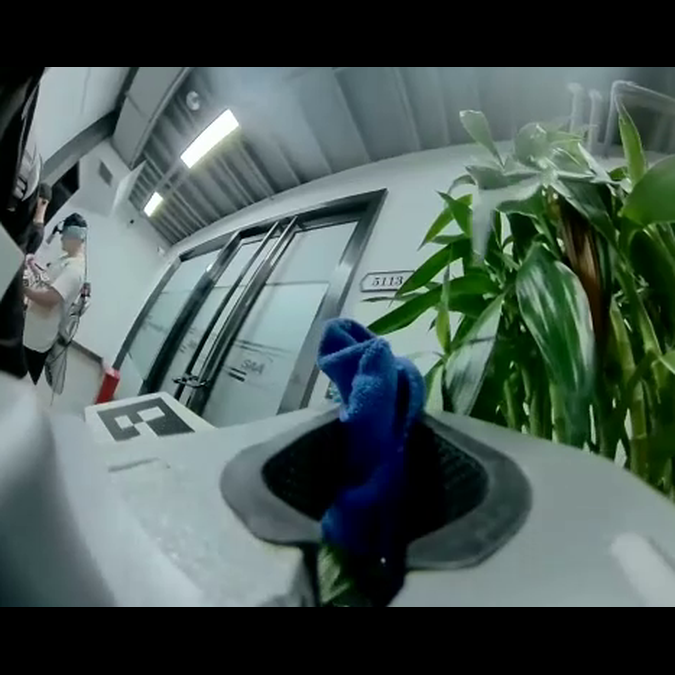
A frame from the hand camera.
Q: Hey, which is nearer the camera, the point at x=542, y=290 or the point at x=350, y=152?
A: The point at x=542, y=290 is nearer the lens.
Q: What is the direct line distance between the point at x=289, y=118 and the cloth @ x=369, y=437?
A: Around 2.614 metres, point to point.
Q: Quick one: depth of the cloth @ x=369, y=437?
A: Close to 0.092 metres.
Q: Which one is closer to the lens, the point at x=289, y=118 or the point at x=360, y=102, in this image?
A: The nearer one is the point at x=360, y=102.
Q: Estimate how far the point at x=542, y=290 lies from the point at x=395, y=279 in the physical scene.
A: approx 0.803 metres
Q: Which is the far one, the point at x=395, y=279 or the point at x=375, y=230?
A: The point at x=375, y=230 is further away.
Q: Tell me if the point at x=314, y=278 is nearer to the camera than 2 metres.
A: yes
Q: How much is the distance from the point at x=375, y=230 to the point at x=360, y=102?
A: About 1.370 metres.
